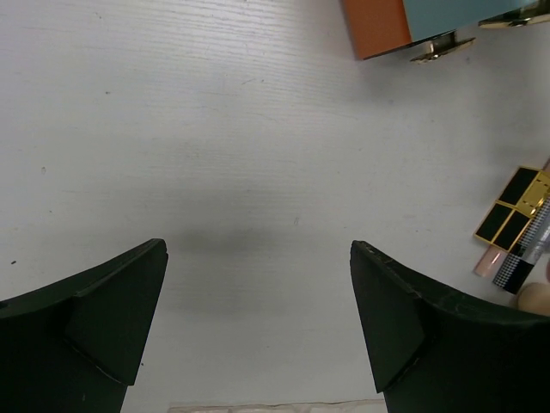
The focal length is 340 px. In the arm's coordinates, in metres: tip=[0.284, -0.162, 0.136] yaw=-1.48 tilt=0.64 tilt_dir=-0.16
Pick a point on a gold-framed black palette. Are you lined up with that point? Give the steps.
Gold-framed black palette: at (513, 215)
Where the gripper would land, going straight down: (235, 188)
Error right in the picture ≈ 0.238 m
Error up in the picture ≈ -0.028 m
Picture right, in the arm's axes = (cos(yaw), sin(yaw)) = (cos(-1.48), sin(-1.48)) = (0.091, -0.996)
Picture up, in the arm's axes = (-sin(yaw), cos(yaw)) = (0.996, 0.091)
Move = error right * picture right + error up * picture up = 0.238 * (0.091, -0.996) + (-0.028) * (0.996, 0.091) = (-0.006, -0.240) m
New position = tip + move = (0.284, -0.162) + (-0.006, -0.240) = (0.278, -0.402) m
Length of the move = sqrt((-0.006)^2 + (-0.240)^2) = 0.240 m
Lined up (within 0.02 m)? 0.240 >= 0.02, so no
